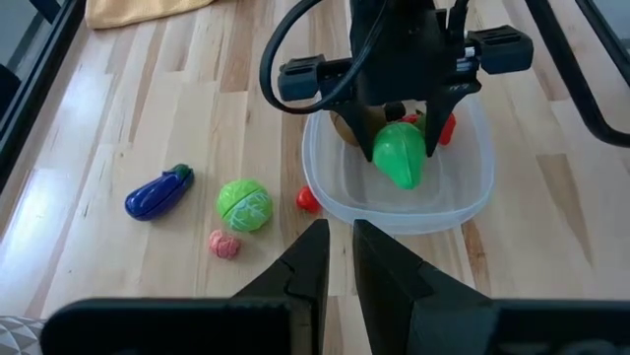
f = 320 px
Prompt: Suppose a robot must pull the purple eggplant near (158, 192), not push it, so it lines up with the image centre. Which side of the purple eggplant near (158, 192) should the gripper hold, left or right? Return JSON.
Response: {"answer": "right"}

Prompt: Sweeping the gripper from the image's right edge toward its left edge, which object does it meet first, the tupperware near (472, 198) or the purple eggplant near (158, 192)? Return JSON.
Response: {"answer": "the tupperware"}

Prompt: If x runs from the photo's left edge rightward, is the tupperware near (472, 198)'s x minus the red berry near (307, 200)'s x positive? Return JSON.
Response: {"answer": "yes"}

